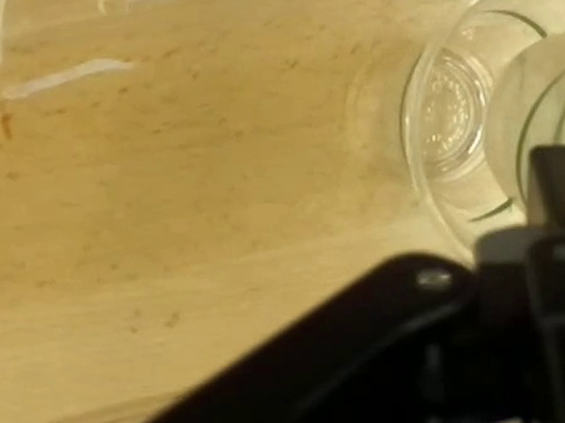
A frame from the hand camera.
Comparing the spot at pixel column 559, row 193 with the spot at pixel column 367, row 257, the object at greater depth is the spot at pixel column 367, row 257.
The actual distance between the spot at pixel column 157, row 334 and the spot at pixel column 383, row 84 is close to twelve centimetres.
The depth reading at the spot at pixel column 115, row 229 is thirty-four centimetres.
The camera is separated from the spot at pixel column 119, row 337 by thirty-five centimetres.
